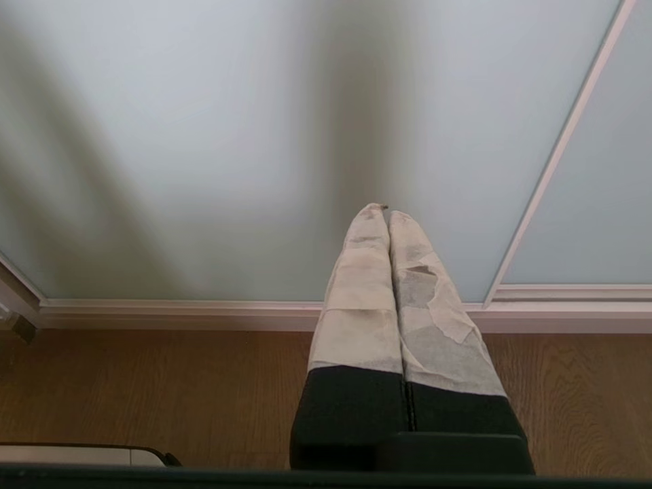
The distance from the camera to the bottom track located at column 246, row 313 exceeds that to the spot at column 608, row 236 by 0.193 meters.
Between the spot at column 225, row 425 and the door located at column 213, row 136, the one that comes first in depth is the door located at column 213, row 136.
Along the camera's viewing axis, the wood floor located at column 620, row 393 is 0.750 meters out.
